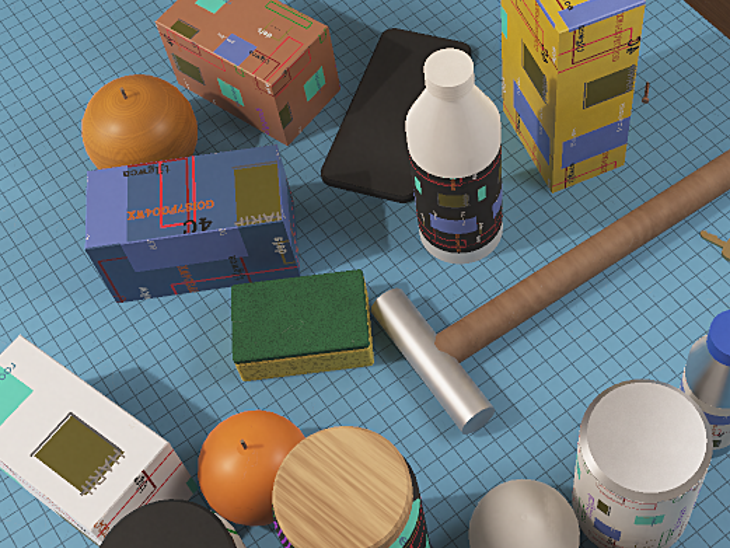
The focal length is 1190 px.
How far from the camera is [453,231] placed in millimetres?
814

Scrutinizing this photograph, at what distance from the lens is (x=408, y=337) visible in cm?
79.7

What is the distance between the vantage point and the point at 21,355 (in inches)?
29.95

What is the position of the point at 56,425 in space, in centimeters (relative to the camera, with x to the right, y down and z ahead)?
(-18.6, 9.2, 73.3)

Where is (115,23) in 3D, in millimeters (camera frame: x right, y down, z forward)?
(-208, -209, 1006)

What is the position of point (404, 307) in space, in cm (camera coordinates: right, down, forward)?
(2.7, 2.3, 80.8)

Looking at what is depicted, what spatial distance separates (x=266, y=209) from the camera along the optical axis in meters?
0.802

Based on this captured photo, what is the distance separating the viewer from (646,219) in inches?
32.40

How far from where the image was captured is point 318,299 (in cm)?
81.0

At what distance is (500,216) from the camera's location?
835 mm

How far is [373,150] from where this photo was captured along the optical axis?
90.0cm

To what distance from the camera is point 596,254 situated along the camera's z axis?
0.814m

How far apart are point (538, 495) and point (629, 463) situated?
0.226ft

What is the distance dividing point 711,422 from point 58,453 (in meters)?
0.393
